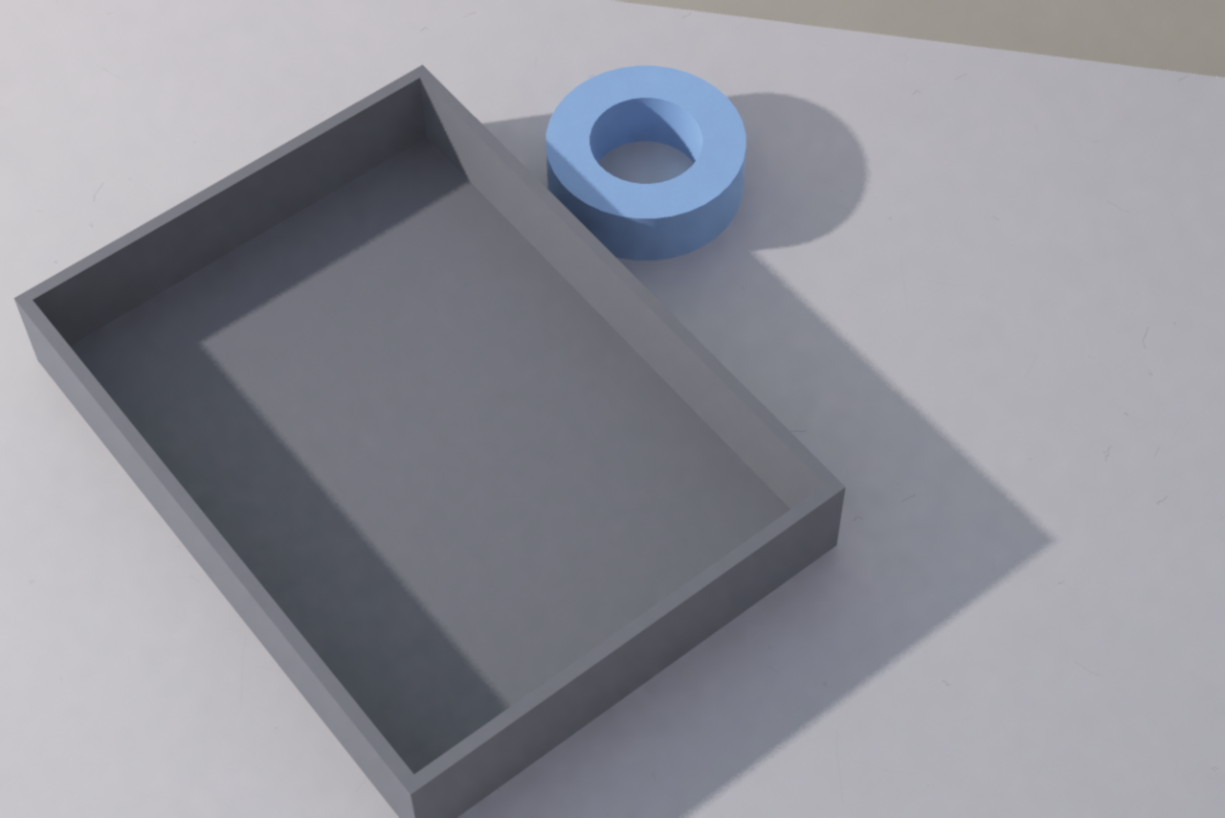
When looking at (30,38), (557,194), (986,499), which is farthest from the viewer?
(30,38)

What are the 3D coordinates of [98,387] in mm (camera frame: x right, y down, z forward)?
(-132, -6, 574)

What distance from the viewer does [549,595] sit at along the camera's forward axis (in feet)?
1.866

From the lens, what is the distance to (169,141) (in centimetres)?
65.8

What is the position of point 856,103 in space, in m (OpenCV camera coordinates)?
(0.072, -0.091, 0.665)

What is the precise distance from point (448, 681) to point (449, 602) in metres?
0.022

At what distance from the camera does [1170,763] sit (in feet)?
1.788

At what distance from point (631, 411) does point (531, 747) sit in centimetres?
10.4

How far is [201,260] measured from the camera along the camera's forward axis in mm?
625

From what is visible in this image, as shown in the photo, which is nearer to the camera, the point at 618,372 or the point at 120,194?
the point at 618,372

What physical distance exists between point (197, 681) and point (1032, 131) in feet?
0.950

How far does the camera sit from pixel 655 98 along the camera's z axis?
64.1cm

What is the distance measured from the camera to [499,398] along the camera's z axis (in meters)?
0.603

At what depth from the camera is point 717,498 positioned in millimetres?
585

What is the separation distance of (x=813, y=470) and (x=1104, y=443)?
9.0 centimetres

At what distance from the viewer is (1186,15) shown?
3.072 feet

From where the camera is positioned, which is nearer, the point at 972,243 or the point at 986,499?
the point at 986,499
